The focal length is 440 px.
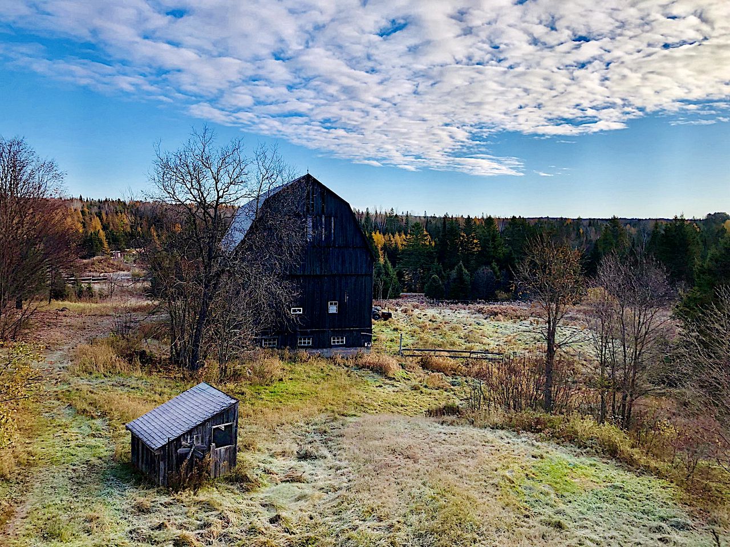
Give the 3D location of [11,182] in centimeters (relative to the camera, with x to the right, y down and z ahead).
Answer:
(-1849, -479, 2302)

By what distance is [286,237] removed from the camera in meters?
24.1

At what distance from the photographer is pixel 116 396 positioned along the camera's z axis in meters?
14.9

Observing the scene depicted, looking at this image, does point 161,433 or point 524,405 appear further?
point 524,405

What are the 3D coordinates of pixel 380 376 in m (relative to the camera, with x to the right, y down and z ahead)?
(0.80, 5.47, 23.38)

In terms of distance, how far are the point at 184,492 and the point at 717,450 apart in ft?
48.3

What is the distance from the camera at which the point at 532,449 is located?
43.4 feet

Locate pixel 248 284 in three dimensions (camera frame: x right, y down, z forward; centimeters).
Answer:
(-550, 53, 2086)

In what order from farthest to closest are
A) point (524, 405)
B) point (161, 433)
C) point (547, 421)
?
point (524, 405)
point (547, 421)
point (161, 433)

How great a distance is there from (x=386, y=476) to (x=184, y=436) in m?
5.01

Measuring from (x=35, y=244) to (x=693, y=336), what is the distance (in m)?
35.7

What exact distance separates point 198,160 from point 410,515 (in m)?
15.6

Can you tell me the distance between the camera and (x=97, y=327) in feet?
89.7

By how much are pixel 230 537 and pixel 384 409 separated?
10.7m

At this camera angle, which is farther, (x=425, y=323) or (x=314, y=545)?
(x=425, y=323)

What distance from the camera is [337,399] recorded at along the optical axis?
63.1 feet

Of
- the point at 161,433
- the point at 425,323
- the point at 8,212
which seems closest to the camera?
the point at 161,433

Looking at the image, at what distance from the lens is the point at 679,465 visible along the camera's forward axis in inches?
503

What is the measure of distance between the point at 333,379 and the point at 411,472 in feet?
36.3

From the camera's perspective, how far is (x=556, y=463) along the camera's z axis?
1223 centimetres

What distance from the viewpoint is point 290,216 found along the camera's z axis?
24141 mm

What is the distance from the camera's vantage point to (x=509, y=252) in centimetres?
6412
